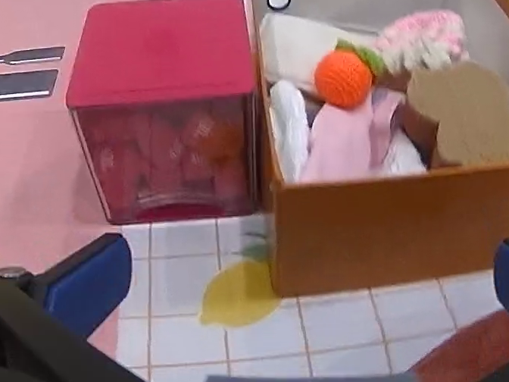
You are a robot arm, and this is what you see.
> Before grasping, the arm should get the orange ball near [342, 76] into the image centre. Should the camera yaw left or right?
right
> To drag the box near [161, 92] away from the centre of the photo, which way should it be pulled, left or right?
left
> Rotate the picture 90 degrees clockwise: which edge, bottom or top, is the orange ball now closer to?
bottom
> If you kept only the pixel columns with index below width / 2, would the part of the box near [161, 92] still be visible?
yes
